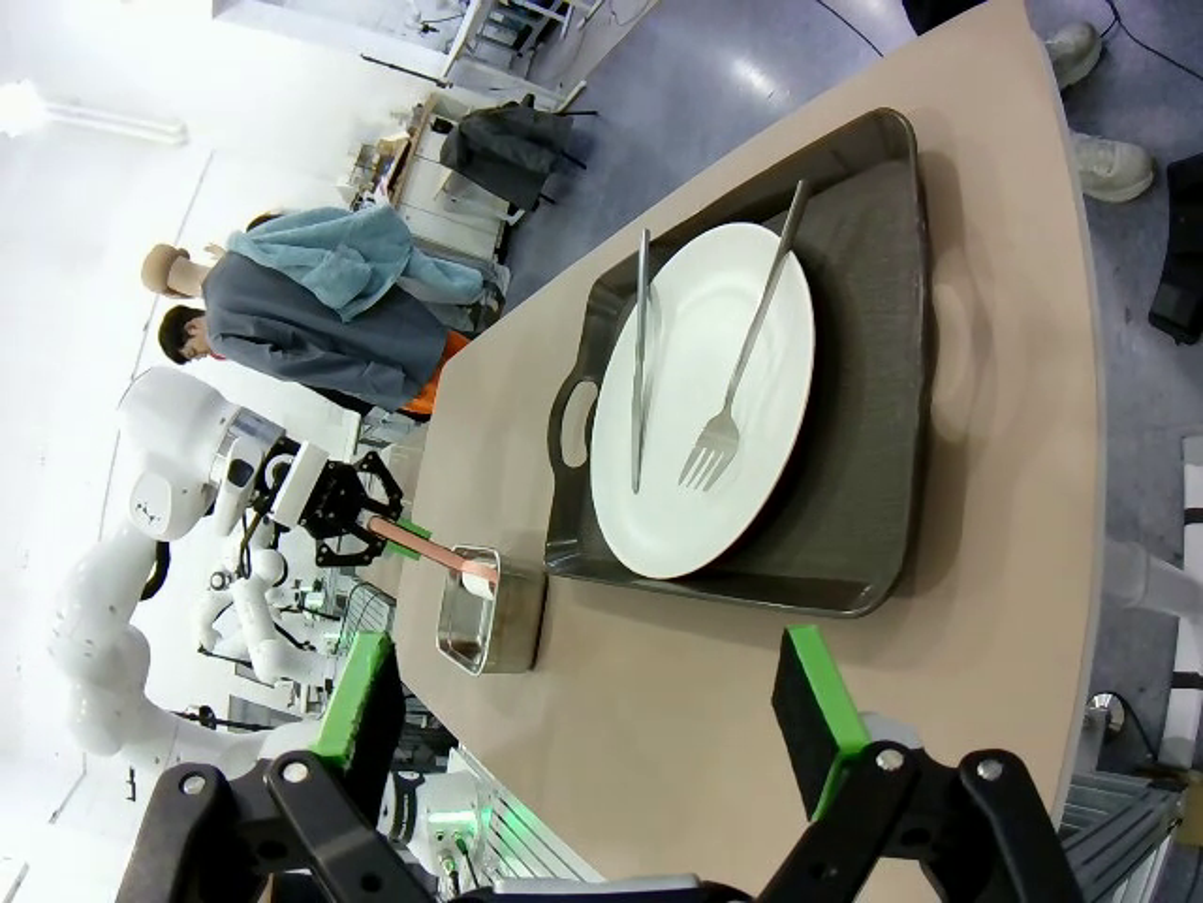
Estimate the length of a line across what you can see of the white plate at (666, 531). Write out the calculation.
Real size ≈ 25.3 cm
Edge pixels: (644, 574), (760, 226)
Size in pixels = √((760 − 644)² + (574 − 226)²) = 367 px
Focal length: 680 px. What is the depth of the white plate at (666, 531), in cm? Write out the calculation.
Depth = focal length × real size / size in pixels = 680 × 25.3 / 367 = 46.9 cm
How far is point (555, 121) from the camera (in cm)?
325.2
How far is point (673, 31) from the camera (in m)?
2.77
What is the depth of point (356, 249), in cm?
197.8
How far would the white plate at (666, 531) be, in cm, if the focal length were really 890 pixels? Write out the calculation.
Depth = focal length × real size / size in pixels = 890 × 25.3 / 367 = 61.4 cm
